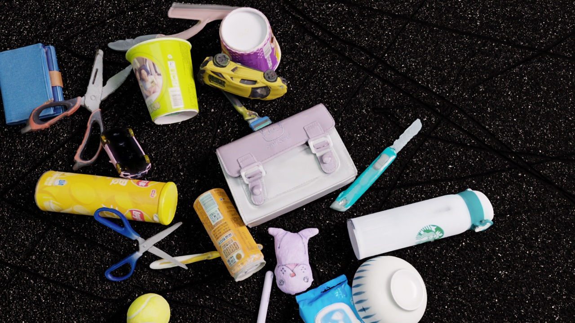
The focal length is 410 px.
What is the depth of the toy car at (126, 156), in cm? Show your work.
Edge pixels: (111, 129), (140, 177)
Actual span: about 9.6 cm
Span in pixels = sqrt((140 - 111)^2 + (177 - 129)^2) = 56 px
Depth = focal length * actual span / span in pixels = 410 * 9.6 / 56 = 70.3 cm
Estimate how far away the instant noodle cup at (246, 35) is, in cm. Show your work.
Edge pixels: (250, 7), (250, 67)
Actual span: about 10.5 cm
Span in pixels = 67 - 7 = 60 px
Depth = focal length * actual span / span in pixels = 410 * 10.5 / 60 = 71.8 cm
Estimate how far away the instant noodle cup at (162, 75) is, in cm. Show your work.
Edge pixels: (156, 38), (167, 123)
Actual span: about 14.9 cm
Span in pixels = sqrt((167 - 156)^2 + (123 - 38)^2) = 86 px
Depth = focal length * actual span / span in pixels = 410 * 14.9 / 86 = 71.0 cm
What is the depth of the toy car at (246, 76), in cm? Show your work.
Edge pixels: (201, 64), (285, 93)
Actual span: about 15.3 cm
Span in pixels = sqrt((285 - 201)^2 + (93 - 64)^2) = 89 px
Depth = focal length * actual span / span in pixels = 410 * 15.3 / 89 = 70.5 cm
